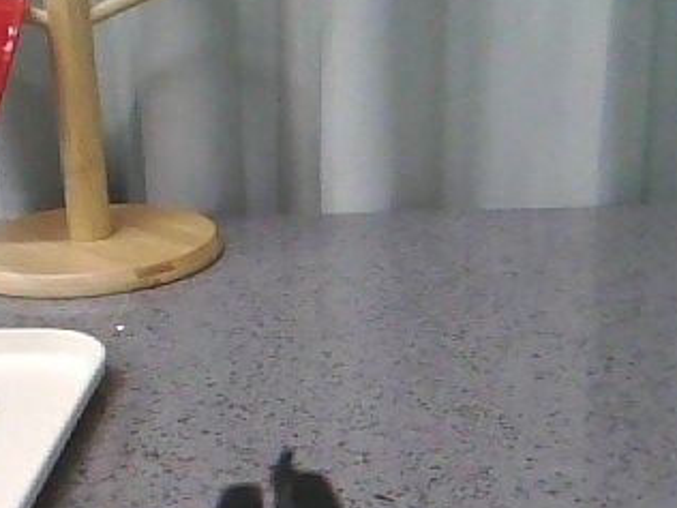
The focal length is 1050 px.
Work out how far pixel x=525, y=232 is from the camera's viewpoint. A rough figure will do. 63 cm
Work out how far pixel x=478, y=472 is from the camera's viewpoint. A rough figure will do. 36 cm
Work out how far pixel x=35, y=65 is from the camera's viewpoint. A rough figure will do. 67 cm
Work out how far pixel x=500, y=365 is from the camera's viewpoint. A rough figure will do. 45 cm
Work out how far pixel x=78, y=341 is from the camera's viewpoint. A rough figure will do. 44 cm
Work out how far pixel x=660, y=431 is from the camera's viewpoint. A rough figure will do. 39 cm
